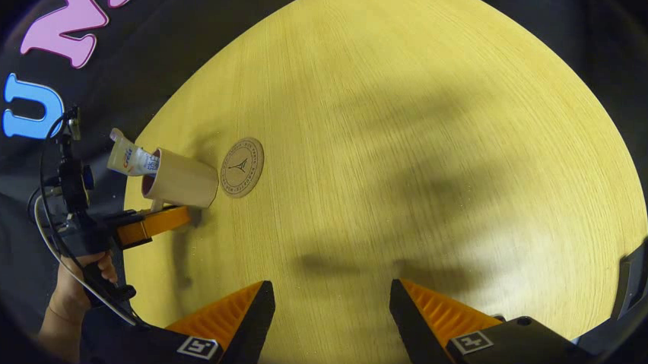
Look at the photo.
<question>Would you say the light wood counter at pixel column 440, row 151 lies more than 20 inches from where the camera is? Format: JSON</question>
<answer>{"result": false}</answer>
<question>Would you say the bench at pixel column 409, row 151 lies more than 4 inches from where the camera is? Format: JSON</question>
<answer>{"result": true}</answer>
<question>Would you say the surface at column 240, row 268 lies more than 20 inches from where the camera is? Format: JSON</question>
<answer>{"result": false}</answer>
<question>Would you say the surface at column 262, row 124 lies more than 8 inches from where the camera is? Format: JSON</question>
<answer>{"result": true}</answer>
<question>Would you say the surface at column 431, row 280 lies more than 3 inches from where the camera is? Format: JSON</question>
<answer>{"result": true}</answer>
<question>How far does the surface at column 389, row 95 lie from the point of view of this shot? Measure in inches. Format: JSON</question>
<answer>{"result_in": 9.2}</answer>
